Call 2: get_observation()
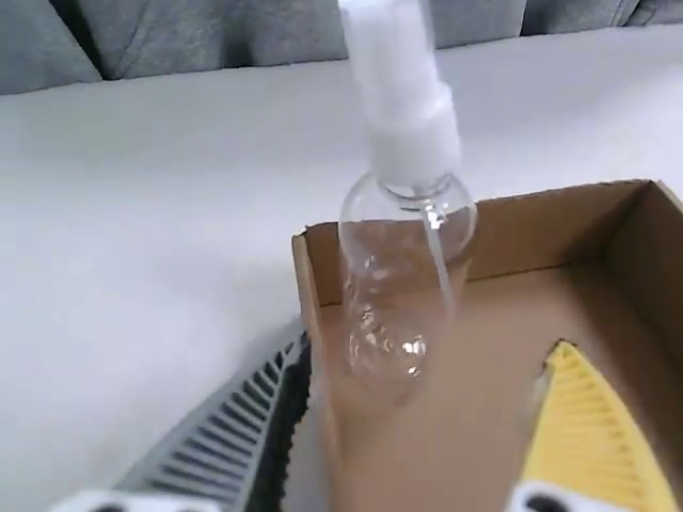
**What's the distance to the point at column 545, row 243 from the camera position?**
About 22.5 cm

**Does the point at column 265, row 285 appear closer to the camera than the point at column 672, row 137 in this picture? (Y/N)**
Y

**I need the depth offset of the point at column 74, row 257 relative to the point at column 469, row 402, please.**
About 4.9 cm

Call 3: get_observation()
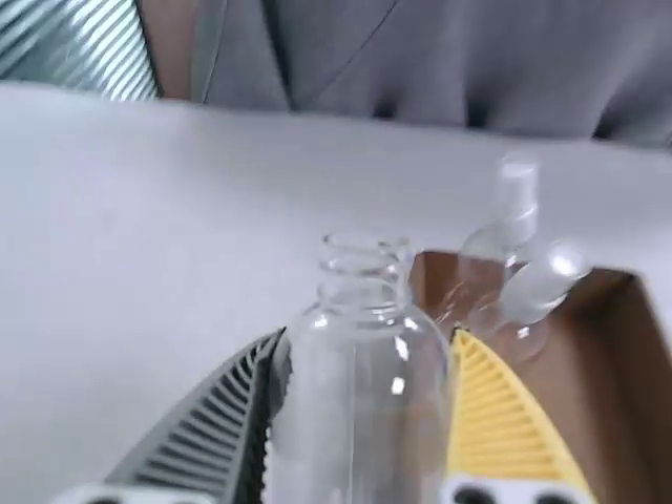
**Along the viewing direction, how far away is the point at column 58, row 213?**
About 37.1 cm

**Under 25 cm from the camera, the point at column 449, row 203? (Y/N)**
N

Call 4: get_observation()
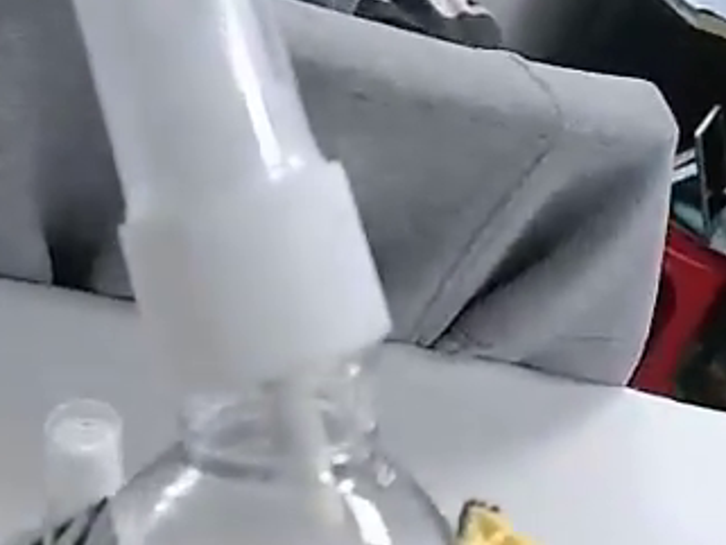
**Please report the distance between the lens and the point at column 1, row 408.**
About 40.6 cm

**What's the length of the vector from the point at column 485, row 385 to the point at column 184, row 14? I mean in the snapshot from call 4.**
About 43.8 cm

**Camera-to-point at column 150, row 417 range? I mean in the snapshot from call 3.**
About 27.9 cm

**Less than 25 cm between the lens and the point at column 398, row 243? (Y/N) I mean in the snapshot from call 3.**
N

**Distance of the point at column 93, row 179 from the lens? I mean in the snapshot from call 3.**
About 39.8 cm

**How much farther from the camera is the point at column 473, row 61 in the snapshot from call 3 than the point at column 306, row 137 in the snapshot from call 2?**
10.1 cm

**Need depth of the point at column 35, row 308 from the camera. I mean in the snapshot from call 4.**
About 46.4 cm

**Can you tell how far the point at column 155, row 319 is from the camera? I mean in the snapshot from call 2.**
About 22.6 cm

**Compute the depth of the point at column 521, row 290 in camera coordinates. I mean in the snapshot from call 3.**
About 22.5 cm

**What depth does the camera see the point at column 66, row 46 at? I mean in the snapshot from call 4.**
About 38.1 cm

